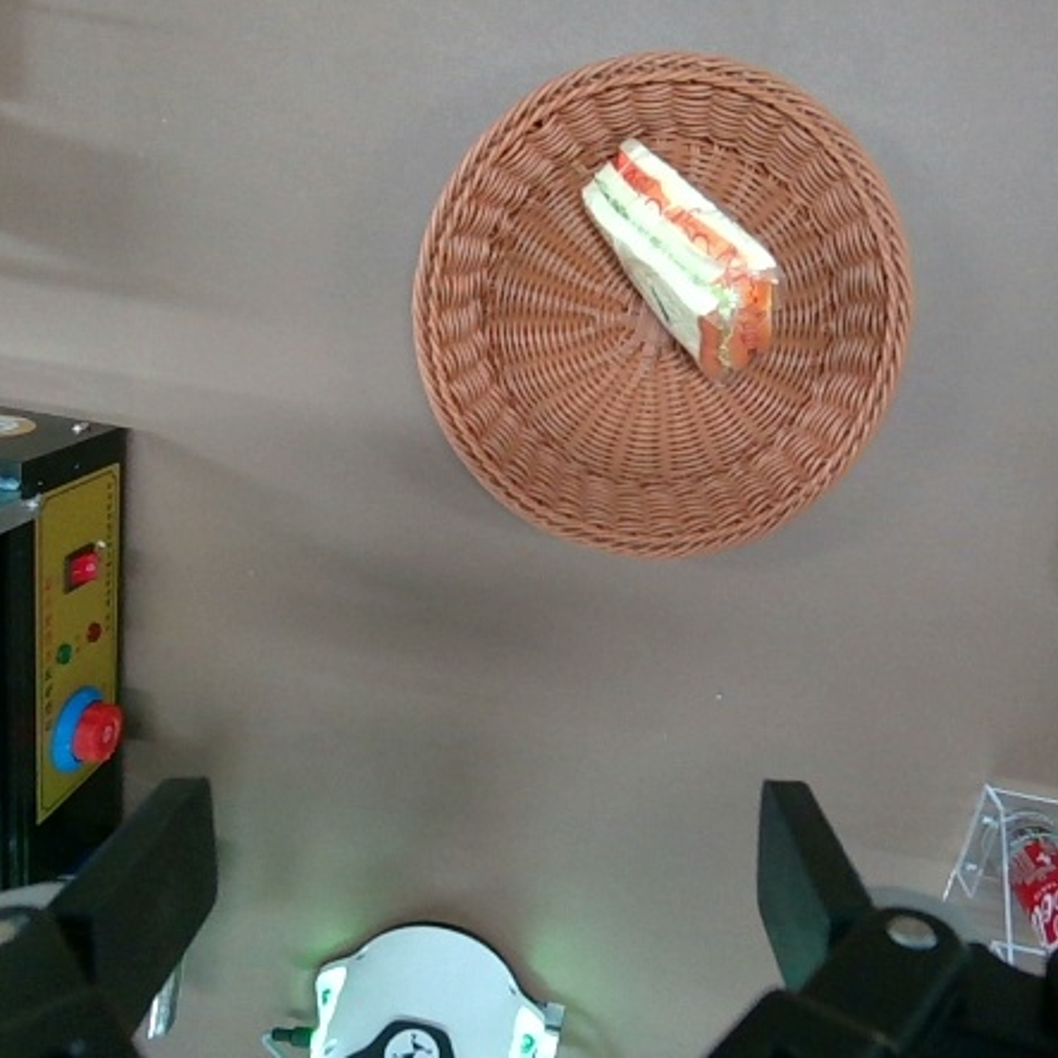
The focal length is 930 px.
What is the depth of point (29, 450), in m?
0.562
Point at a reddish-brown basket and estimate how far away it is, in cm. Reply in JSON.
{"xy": [564, 395], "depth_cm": 60.7}
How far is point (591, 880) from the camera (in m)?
0.714
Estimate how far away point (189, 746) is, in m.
0.710
